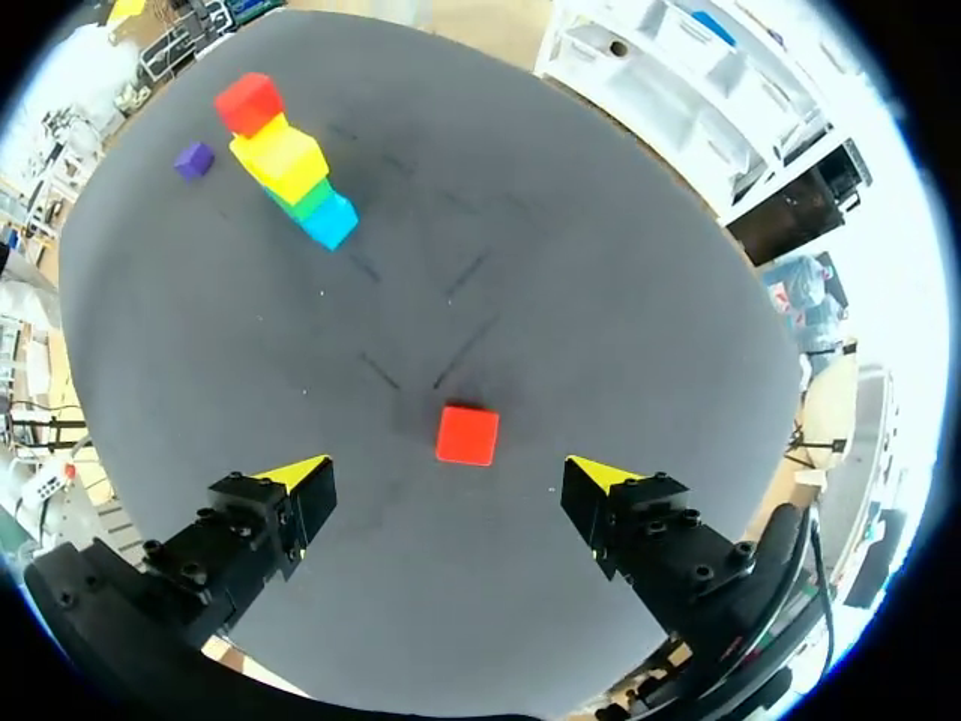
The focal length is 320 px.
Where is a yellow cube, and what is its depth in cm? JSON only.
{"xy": [281, 156], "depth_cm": 12.4}
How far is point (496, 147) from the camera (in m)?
0.231
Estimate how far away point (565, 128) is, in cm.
24.0
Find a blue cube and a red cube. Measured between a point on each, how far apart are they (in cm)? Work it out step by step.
Blue cube: at (332, 221), depth ≈ 18.8 cm
Red cube: at (469, 428), depth ≈ 16.6 cm
Difference across the image ≈ 15.7 cm
Depth difference = 18.8 - 16.6 = 2.2 cm
Straight-line distance = √(difference across the image² + depth difference²) = √(15.7² + 2.2²) = 15.9 cm
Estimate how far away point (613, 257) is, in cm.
22.2
